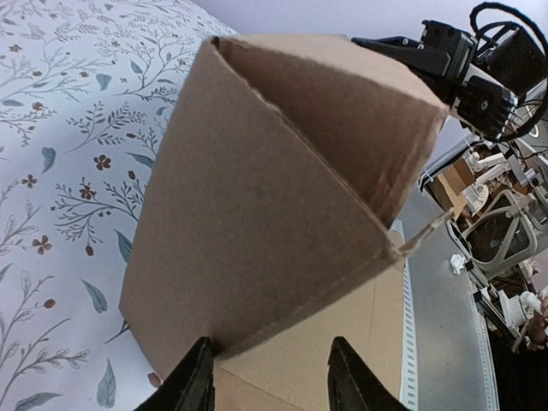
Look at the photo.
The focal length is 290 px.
**Question:** Fingertips: closer than 10 cm to the box at pixel column 300, row 140?
A) Yes B) No
**Answer:** A

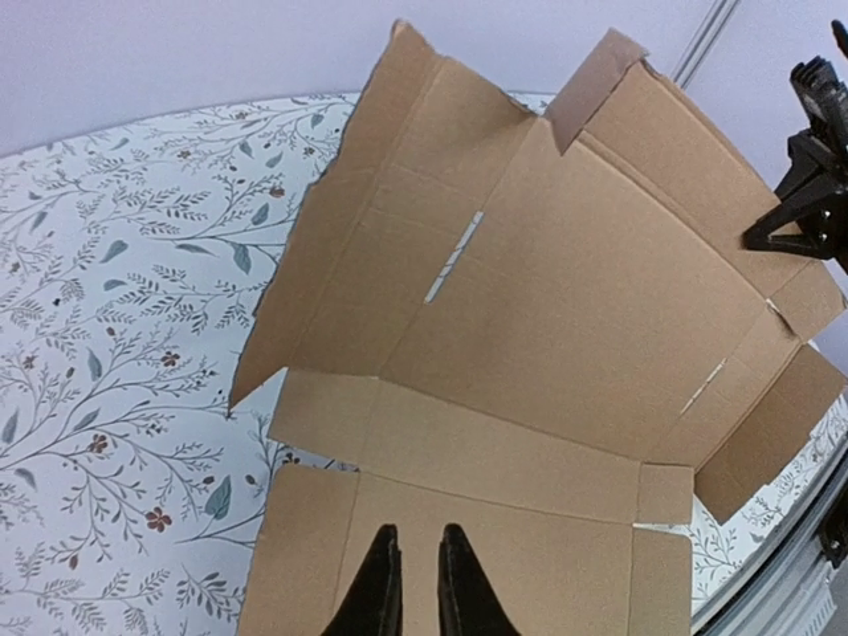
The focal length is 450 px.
**Question:** Fingertips: closer than 9.4 cm to the cardboard at pixel column 522, row 321?
A) Yes B) No
**Answer:** B

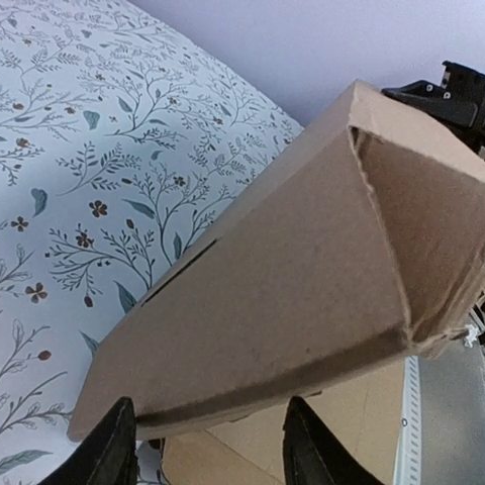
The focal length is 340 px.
**Question:** Fingertips: closer than 10 cm to the cardboard at pixel column 240, row 452?
A) No B) Yes
**Answer:** A

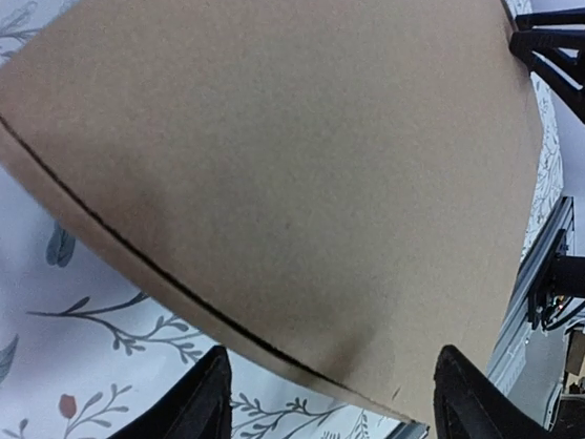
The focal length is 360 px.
**Question:** Fingertips: closer than 4 cm to the cardboard at pixel column 286, row 128?
A) No B) Yes
**Answer:** A

